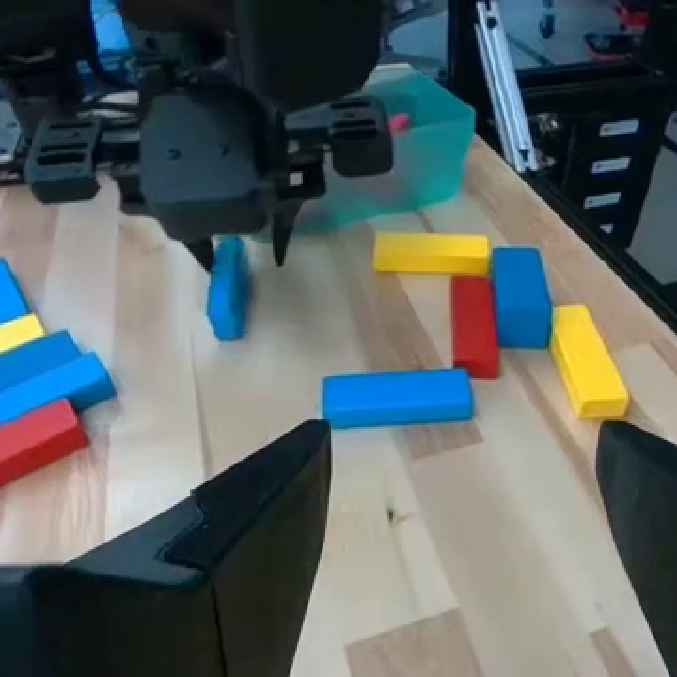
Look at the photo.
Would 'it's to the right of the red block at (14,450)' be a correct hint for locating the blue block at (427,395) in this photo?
yes
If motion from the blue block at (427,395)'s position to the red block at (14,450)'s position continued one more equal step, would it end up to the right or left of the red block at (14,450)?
left
